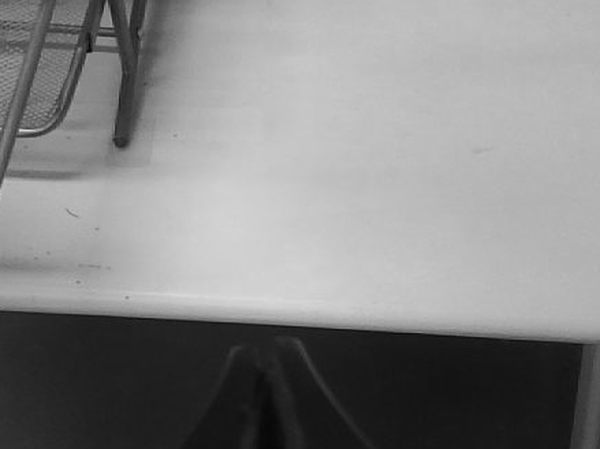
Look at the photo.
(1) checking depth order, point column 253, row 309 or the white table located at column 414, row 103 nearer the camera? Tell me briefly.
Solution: Going with point column 253, row 309.
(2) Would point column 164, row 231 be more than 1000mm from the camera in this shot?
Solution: Nope.
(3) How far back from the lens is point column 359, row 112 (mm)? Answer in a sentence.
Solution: I'd estimate 472mm.
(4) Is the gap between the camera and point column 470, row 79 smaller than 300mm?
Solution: Nope.
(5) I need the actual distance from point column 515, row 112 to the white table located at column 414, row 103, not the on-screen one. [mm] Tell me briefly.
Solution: About 69mm, straight-line.
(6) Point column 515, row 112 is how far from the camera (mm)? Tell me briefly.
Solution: About 476mm from the camera.
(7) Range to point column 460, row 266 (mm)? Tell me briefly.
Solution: About 414mm.
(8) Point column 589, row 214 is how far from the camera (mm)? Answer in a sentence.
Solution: It's about 436mm away.
